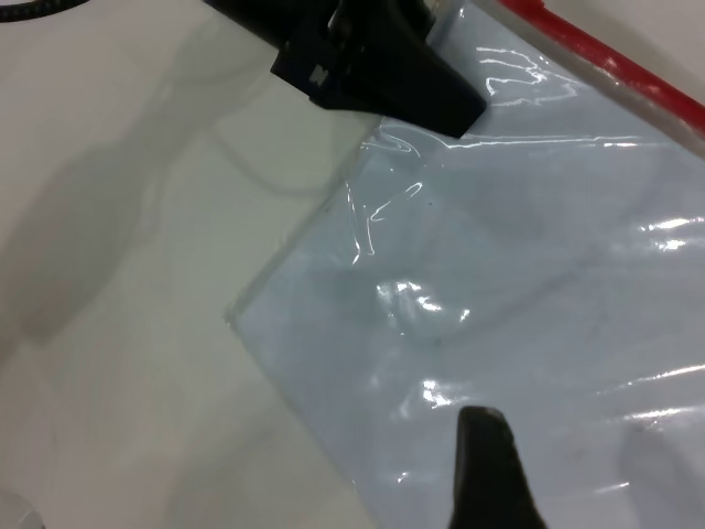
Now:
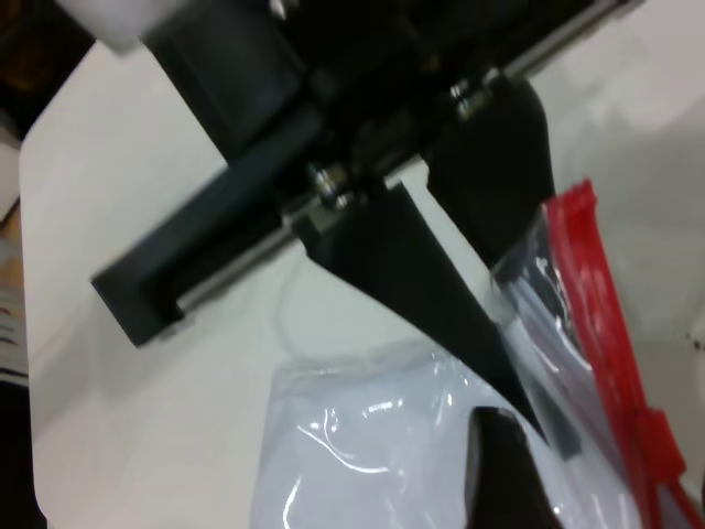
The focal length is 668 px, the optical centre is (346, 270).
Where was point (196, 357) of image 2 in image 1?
[142, 335]
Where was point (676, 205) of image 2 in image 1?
[490, 178]
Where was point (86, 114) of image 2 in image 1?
out of view
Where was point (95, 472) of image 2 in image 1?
[59, 446]
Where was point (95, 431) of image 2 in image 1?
[50, 414]
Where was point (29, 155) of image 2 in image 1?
out of view
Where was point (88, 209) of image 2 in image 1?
out of view
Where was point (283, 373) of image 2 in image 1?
[227, 332]
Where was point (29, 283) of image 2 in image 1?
out of view
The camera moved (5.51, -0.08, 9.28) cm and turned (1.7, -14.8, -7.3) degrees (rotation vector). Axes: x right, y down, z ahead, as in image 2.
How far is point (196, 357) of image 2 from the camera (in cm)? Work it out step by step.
Match in image 1: (142, 335)
Lens distortion: small
With the camera's turn undone = (142, 335) rotated by (-1.7, 14.8, 7.3) degrees = (312, 337)
Parallax in x = 312 - 196 = 116 px
Pixels from centre = 312 - 346 = -34 px
Depth = (focal length * move right - pixels from centre * move ahead) / parallax = (668 * 5.51 - (-34) * 9.28) / 116 = (3680.68 - (-315.52)) / 116 = 3996.2 / 116 = 34.4 cm
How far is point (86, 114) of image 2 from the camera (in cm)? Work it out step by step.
Match in image 1: out of view, so can't triangulate
Depth by eye ~ 55.4 cm
